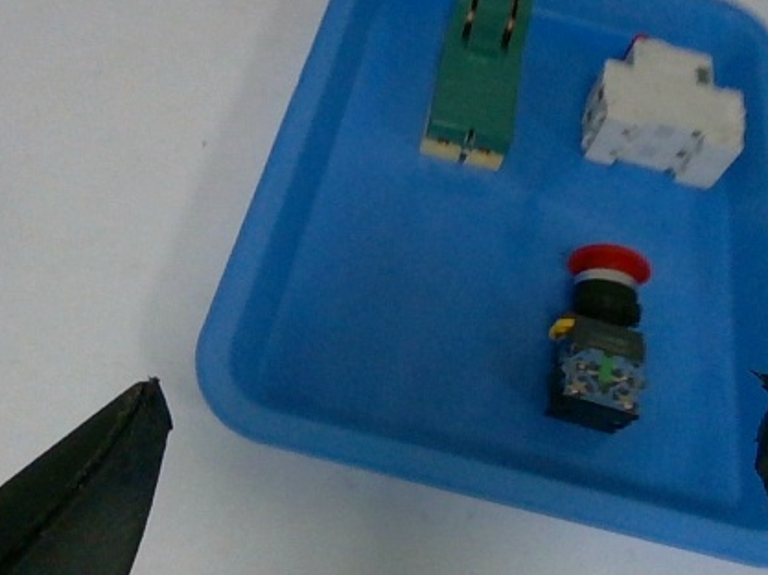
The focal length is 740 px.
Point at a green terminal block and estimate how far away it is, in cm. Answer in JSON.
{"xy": [472, 107], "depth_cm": 37.1}
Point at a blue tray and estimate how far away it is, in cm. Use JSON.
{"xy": [395, 288], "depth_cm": 34.5}
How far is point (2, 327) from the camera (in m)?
0.313
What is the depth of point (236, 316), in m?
0.293
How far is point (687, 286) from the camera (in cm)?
36.7
